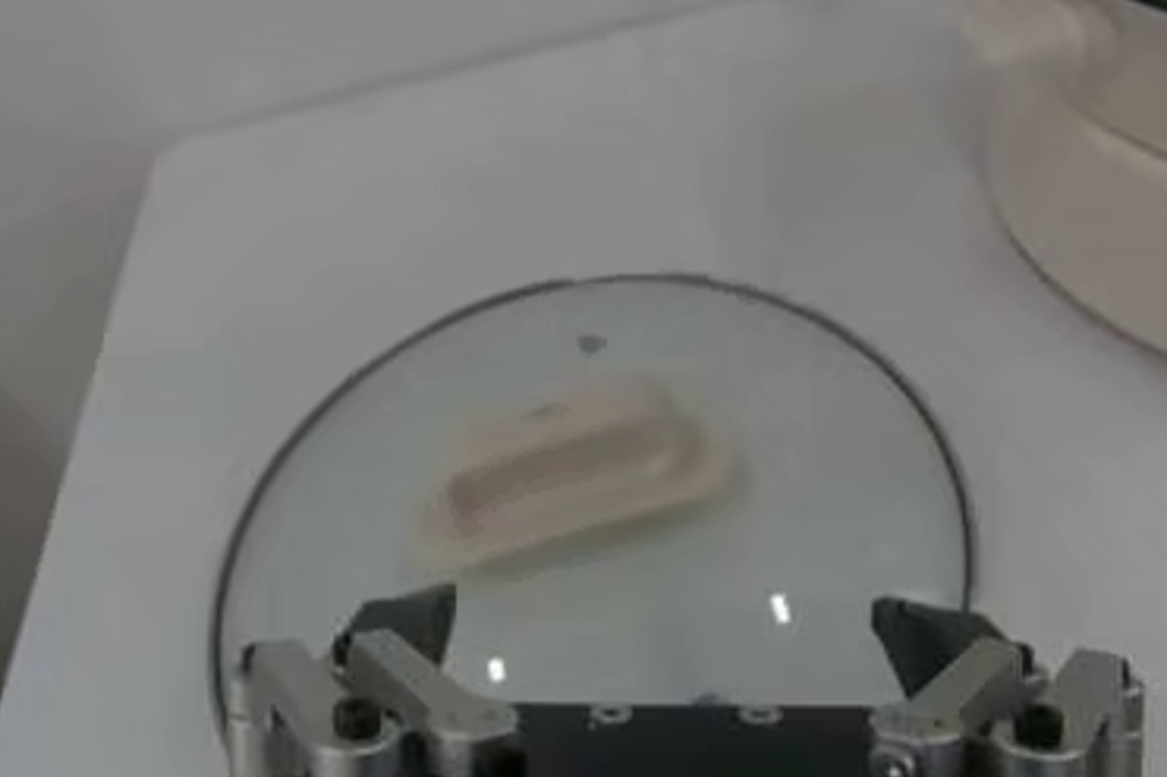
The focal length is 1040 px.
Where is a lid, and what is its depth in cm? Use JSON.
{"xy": [640, 454], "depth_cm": 36.4}
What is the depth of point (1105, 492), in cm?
37.1
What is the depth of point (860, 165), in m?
0.53
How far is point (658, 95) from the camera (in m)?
0.60
